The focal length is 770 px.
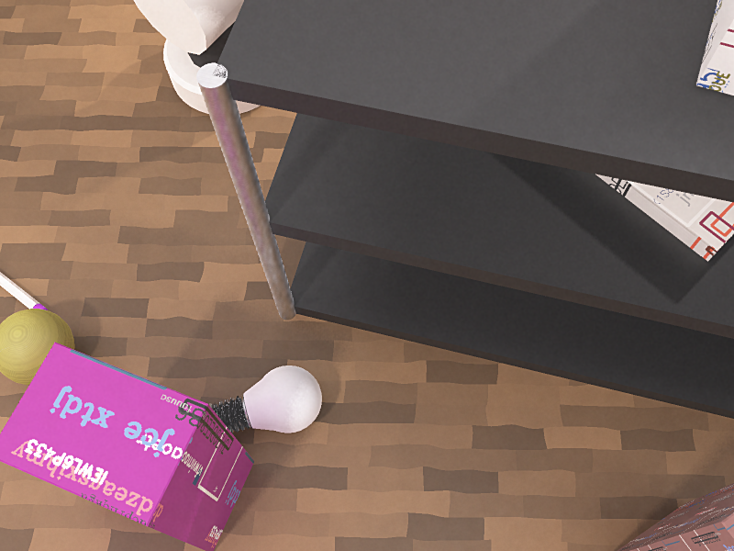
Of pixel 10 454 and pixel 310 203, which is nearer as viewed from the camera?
pixel 10 454

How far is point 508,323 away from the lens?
58.8cm

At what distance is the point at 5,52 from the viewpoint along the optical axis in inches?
28.74

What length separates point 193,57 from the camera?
0.665 metres

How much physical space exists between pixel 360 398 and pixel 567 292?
19.6 centimetres

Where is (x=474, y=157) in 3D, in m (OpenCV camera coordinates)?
(0.068, -0.075, 0.490)

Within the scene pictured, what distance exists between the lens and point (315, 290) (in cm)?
60.4

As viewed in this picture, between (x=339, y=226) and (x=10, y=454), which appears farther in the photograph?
(x=339, y=226)

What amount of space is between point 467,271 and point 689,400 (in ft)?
0.719

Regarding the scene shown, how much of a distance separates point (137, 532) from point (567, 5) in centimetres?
44.1

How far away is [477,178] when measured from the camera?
19.03 inches

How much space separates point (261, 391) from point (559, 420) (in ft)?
0.720

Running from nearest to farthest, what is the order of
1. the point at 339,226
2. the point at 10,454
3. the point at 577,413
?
the point at 10,454 → the point at 339,226 → the point at 577,413

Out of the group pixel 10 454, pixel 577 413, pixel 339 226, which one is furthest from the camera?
pixel 577 413

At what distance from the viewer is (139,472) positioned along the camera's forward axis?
1.329ft

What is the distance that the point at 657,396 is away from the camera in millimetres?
569

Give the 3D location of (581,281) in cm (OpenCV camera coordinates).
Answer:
(12.5, 0.3, 45.3)

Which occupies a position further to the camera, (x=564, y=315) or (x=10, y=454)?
(x=564, y=315)

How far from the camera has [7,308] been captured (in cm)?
62.1

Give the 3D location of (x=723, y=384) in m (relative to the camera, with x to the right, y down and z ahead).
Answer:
(0.260, 0.079, 0.565)

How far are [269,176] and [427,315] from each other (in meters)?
0.189

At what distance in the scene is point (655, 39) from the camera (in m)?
0.353

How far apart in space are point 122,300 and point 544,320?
33.3cm
